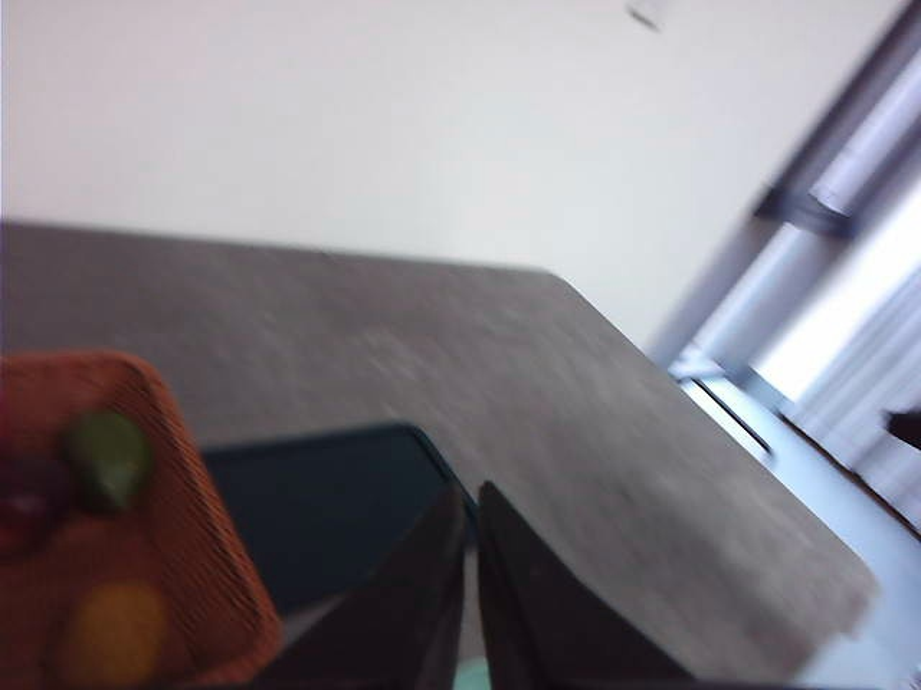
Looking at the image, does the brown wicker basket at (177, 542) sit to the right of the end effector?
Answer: no
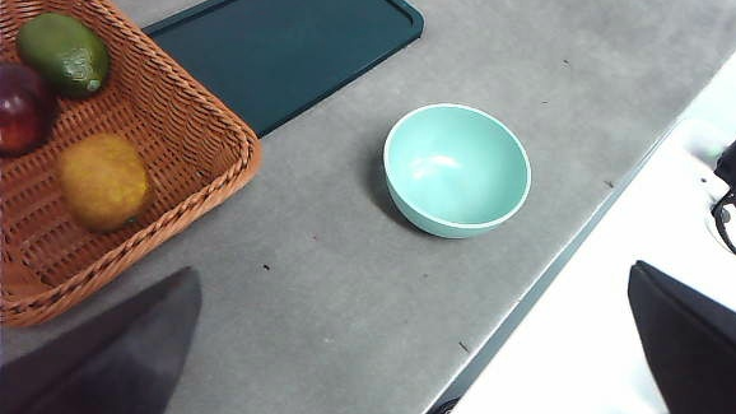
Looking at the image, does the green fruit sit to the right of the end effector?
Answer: no
